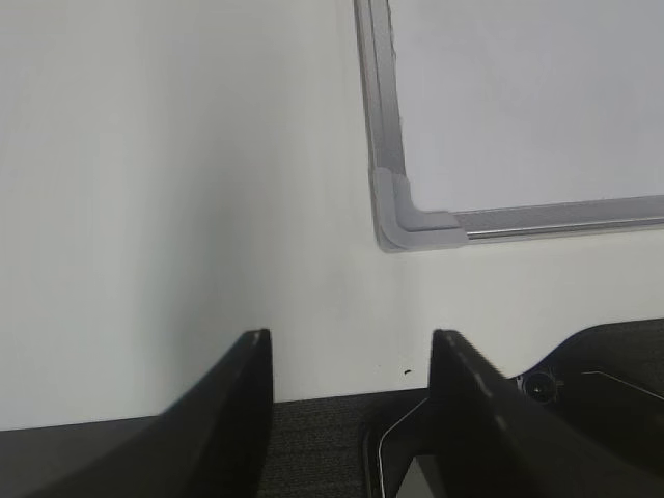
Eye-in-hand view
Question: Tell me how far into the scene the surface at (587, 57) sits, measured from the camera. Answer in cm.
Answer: 33.9 centimeters.

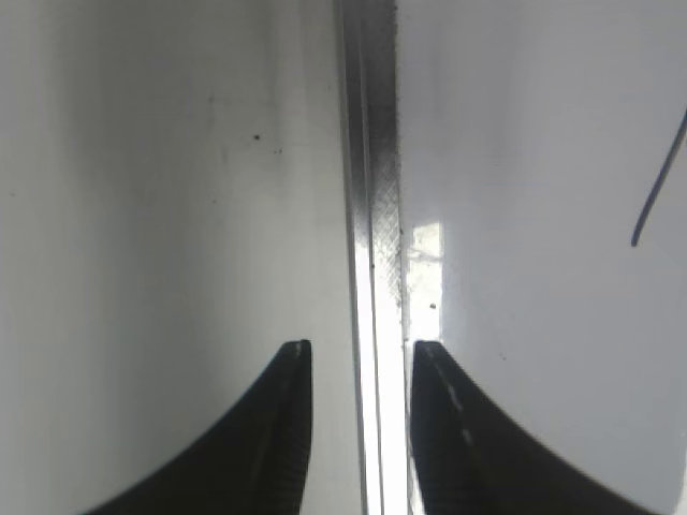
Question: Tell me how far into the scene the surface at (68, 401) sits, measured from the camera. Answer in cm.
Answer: 21.6 centimeters.

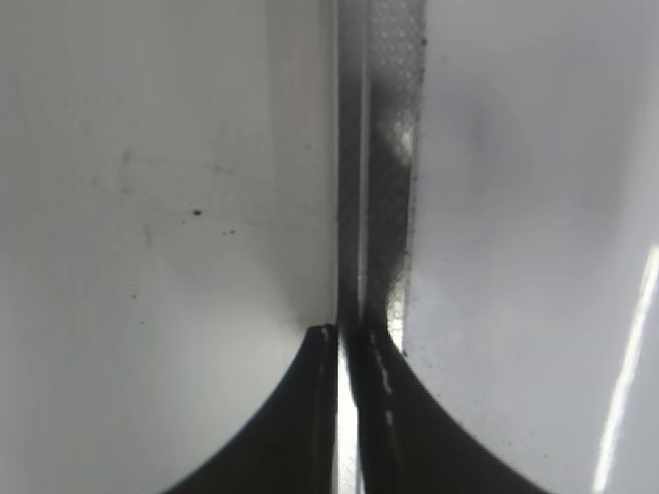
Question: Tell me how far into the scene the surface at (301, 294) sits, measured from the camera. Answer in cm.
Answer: 12.8 centimeters.

